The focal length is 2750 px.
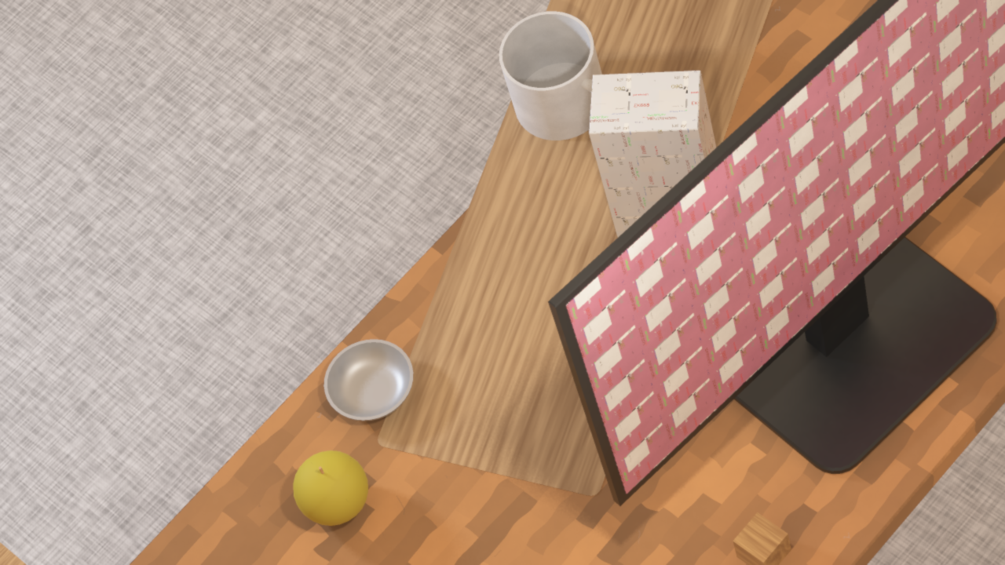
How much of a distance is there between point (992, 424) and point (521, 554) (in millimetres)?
844

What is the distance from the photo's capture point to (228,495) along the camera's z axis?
8.161 ft

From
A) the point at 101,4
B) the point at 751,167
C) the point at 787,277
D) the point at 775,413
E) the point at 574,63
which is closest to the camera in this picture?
the point at 751,167

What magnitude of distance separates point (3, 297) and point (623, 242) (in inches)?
60.20

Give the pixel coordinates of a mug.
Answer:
(550, 74)

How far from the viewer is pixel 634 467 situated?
89.32 inches

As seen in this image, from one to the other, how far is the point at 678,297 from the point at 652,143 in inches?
11.75

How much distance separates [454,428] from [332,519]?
0.145 metres

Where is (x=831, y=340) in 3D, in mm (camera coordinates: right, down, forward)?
(291, 51, 2424)

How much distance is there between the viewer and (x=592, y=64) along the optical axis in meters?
2.558

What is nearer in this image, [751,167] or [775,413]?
[751,167]

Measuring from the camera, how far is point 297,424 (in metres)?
2.511

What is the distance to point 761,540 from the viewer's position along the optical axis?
7.664 ft

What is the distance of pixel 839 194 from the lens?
2231mm

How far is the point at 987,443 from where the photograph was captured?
3.049 m

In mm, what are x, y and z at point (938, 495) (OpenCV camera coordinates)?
(481, 235, 3028)

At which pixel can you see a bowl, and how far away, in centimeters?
(368,380), 251.6 centimeters

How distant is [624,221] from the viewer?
8.279 ft
